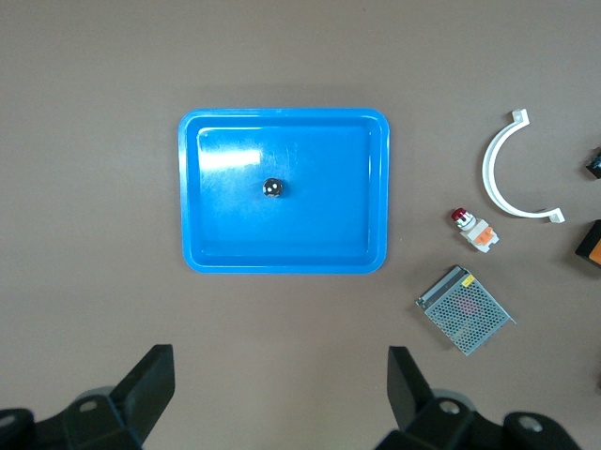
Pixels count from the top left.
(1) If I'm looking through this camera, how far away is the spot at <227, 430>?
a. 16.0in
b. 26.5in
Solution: b
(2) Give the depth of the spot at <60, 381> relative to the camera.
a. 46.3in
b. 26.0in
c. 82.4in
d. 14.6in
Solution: b
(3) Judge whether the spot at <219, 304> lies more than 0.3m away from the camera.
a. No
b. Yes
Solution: b
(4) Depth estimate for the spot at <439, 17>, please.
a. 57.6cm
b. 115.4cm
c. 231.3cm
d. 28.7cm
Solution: a
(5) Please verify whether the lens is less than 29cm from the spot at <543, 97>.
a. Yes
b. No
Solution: b
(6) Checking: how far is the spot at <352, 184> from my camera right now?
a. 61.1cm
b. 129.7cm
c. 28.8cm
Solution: a
